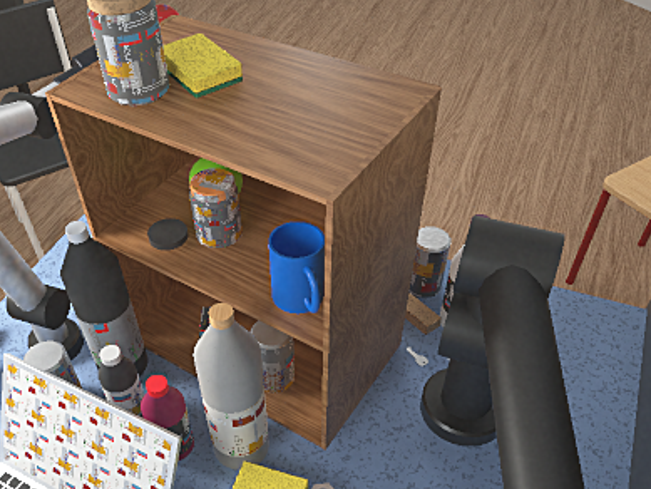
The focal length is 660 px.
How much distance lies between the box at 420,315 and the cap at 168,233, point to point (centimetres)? Roughly 47.1 centimetres.
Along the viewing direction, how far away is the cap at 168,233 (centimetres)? 97.4 centimetres, roughly.
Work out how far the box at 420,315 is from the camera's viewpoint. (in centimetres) Around 117.3 centimetres.
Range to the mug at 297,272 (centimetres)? About 82.3 centimetres.
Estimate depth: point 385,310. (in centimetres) It's roughly 98.8 centimetres from the lens.
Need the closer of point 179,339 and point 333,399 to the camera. The nearer one is point 333,399.
